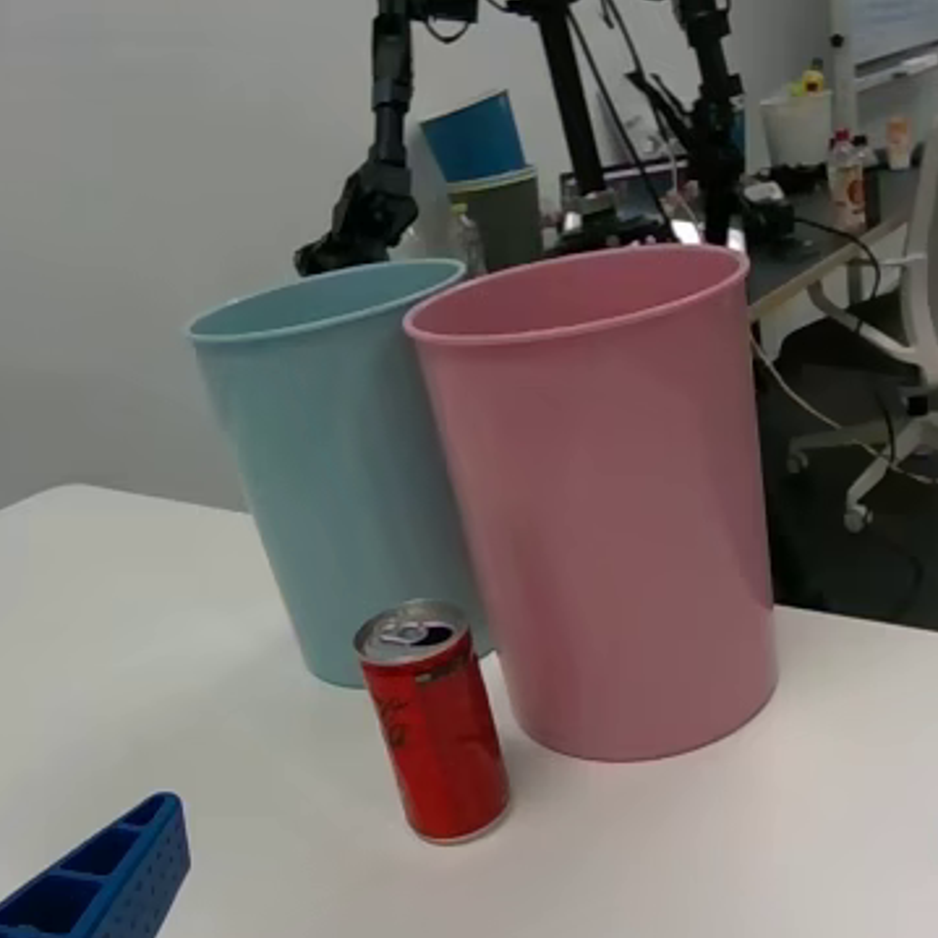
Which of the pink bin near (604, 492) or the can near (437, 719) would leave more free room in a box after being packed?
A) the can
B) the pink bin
A)
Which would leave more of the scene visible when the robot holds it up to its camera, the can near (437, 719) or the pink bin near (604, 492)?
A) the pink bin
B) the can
B)
